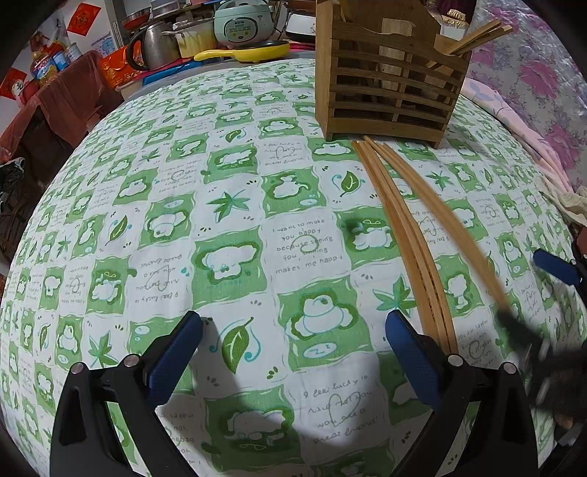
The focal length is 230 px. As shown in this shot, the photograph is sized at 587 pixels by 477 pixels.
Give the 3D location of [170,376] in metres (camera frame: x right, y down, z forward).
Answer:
(-0.050, 0.050, 0.070)

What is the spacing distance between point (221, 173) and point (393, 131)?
0.170m

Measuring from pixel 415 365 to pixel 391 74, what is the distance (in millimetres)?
212

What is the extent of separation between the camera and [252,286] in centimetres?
12.1

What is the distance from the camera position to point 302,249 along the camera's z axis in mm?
134

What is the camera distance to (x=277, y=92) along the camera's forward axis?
0.863ft

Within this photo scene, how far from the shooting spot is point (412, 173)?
0.567 ft

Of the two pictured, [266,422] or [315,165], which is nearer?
[266,422]

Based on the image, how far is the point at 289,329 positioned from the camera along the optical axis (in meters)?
0.110

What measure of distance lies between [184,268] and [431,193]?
0.195 metres

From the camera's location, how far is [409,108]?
6.61 inches

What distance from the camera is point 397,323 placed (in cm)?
9.7

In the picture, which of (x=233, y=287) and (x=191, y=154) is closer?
(x=233, y=287)

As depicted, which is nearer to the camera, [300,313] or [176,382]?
[176,382]

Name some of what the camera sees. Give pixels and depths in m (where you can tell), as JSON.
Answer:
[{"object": "rice cooker", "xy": [241, 20]}, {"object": "green-and-white tablecloth", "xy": [228, 228], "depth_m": 0.141}, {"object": "kettle", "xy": [154, 46]}, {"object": "yellow pan", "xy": [253, 51]}]

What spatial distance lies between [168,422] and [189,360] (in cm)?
4.4

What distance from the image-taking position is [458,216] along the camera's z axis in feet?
0.494

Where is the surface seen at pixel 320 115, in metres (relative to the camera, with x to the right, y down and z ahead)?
(0.026, -0.135, 0.196)
